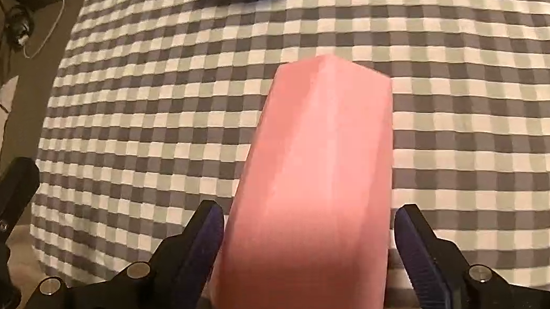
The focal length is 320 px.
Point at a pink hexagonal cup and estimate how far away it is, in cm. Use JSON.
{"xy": [299, 266], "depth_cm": 9.2}
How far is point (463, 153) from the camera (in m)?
0.14
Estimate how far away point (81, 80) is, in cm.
21.5
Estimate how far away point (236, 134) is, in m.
0.17
